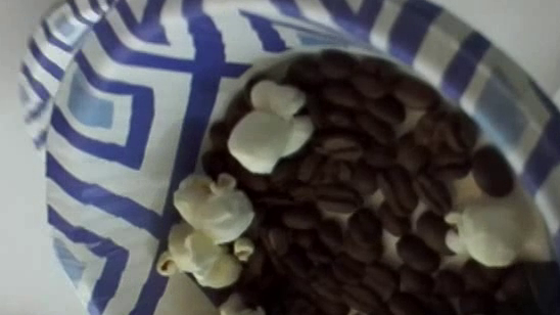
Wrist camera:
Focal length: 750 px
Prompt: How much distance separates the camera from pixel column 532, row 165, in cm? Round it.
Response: 13 cm

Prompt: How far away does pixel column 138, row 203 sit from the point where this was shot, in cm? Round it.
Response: 21 cm

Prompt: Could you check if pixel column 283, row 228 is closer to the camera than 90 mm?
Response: No

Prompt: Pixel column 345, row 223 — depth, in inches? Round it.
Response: 7 in

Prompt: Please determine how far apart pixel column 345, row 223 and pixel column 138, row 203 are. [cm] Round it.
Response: 6 cm

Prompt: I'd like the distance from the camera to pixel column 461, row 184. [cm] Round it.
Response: 17 cm

